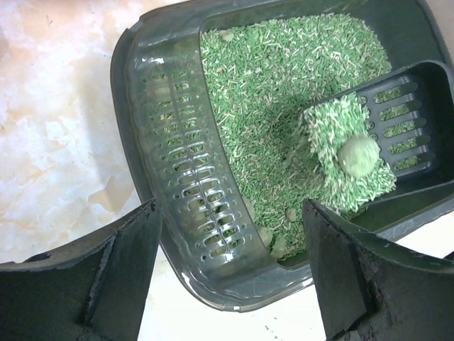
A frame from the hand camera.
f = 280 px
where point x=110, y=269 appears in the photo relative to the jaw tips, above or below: Below
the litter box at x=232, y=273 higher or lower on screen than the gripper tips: Lower
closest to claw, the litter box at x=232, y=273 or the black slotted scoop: The litter box
